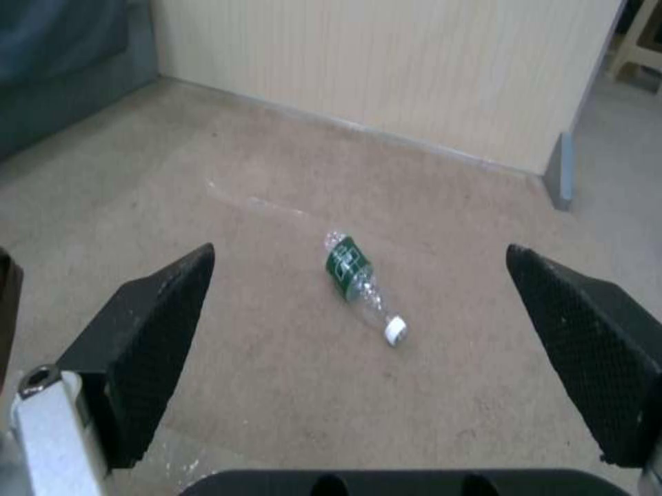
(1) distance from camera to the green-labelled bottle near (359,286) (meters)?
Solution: The camera is 0.509 meters from the green-labelled bottle near (359,286).
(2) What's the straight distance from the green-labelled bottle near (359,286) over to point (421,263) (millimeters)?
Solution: Around 183 millimeters, point to point.
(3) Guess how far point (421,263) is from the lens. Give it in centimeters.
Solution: 63.9 centimeters.
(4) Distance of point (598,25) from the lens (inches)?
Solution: 32.3 inches from the camera.
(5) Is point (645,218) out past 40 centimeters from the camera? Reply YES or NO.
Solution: YES
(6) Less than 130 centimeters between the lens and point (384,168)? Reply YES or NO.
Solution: YES
